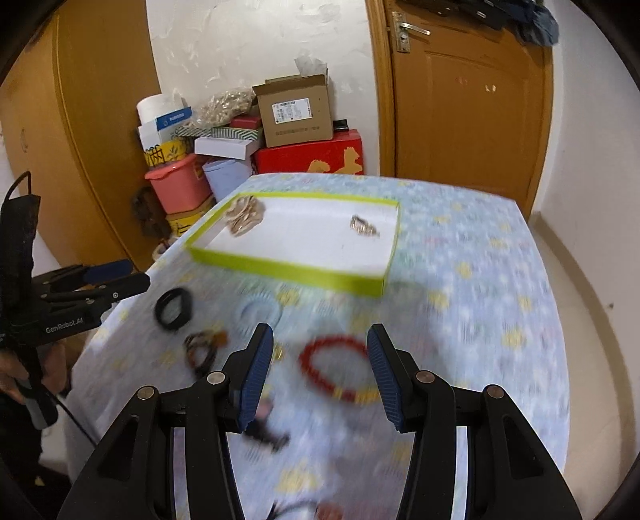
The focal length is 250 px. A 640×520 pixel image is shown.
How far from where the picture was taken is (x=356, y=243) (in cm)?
31.3

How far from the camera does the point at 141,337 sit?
24.2 cm

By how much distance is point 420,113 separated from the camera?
2.506ft

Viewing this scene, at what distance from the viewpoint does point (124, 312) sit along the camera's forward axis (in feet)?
0.909

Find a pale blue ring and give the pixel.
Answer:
[258, 314]

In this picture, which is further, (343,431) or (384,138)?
(384,138)

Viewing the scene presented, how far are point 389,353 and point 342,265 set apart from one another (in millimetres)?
201

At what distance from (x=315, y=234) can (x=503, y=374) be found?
0.931 feet

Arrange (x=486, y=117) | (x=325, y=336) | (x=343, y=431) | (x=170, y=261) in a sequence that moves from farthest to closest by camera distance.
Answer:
(x=486, y=117)
(x=170, y=261)
(x=325, y=336)
(x=343, y=431)

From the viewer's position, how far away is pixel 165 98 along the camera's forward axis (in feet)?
2.150

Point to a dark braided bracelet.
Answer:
(200,348)

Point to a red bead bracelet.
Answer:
(336, 370)

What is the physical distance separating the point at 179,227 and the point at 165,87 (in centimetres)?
69.3

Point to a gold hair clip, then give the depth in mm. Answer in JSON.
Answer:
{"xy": [363, 225], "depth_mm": 330}

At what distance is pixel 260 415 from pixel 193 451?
15.3 centimetres

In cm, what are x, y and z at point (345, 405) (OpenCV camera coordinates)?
(2.1, 10.9, 17.4)

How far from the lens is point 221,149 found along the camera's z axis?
724mm

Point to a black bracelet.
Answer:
(173, 309)

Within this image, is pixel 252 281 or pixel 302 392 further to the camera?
pixel 252 281

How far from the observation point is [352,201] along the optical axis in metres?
0.345

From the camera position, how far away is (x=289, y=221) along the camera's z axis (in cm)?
37.4

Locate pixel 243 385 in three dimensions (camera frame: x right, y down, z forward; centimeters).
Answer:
(-2.4, 3.8, 7.0)
